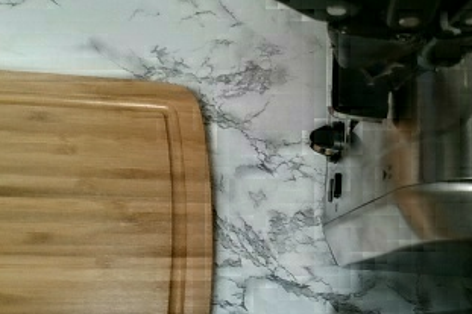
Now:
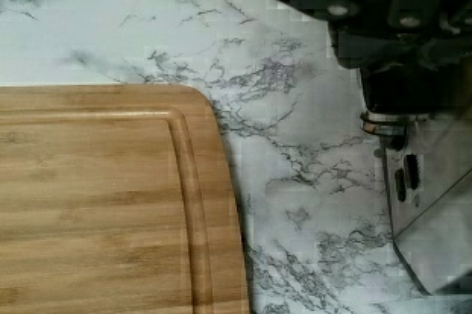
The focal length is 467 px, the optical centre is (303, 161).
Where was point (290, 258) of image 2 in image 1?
[247, 227]
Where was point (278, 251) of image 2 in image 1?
[239, 221]
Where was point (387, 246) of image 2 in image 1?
[320, 226]
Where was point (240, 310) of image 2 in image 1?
[205, 263]
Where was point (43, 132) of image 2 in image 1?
[66, 114]
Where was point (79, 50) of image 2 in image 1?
[95, 39]
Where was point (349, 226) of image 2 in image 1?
[295, 208]
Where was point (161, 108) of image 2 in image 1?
[159, 103]
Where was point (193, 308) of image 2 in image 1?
[172, 259]
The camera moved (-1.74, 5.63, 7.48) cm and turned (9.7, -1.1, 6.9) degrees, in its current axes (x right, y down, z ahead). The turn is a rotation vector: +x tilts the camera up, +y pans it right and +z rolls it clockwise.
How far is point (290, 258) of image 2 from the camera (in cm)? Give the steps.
Same point in image 1: (247, 227)
Lens distortion: small
Without the rotation = (247, 227) rotated by (-9.7, 1.1, -6.9) degrees = (268, 316)
Parallax in y = 316 - 258 = 58 px
Pixels from centre = 316 - 161 = 155 px
Depth = (focal length * move down - pixels from centre * move ahead) / parallax = (467 * 5.63 - 155 * 7.48) / 58 = (2629.21 - 1159.4) / 58 = 1469.81 / 58 = 25.3 cm
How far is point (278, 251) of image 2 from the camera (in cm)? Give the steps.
Same point in image 1: (239, 221)
Lens distortion: small
Without the rotation = (239, 221) rotated by (-9.7, 1.1, -6.9) degrees = (259, 311)
Parallax in y = 311 - 251 = 60 px
Pixels from centre = 311 - 161 = 150 px
Depth = (focal length * move down - pixels from centre * move ahead) / parallax = (467 * 5.63 - 150 * 7.48) / 60 = (2629.21 - 1122) / 60 = 1507.21 / 60 = 25.1 cm
